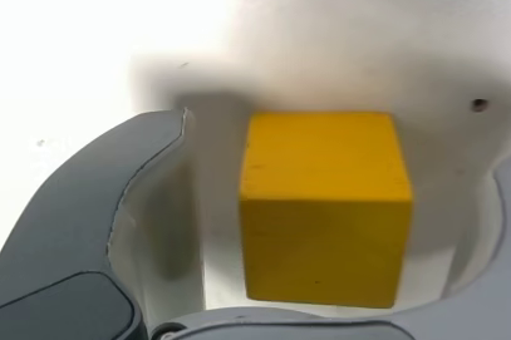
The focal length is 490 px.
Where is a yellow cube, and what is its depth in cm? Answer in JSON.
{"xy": [327, 205], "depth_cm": 11.3}
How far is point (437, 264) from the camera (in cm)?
17.3
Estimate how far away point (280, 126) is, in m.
0.14
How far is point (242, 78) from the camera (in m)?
0.14
